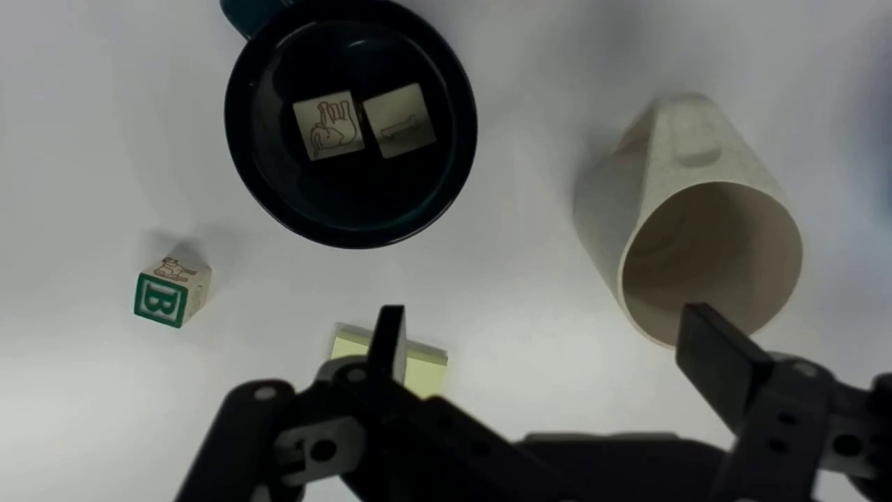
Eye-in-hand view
the cube at [175, 281] distance from lens: 12 inches
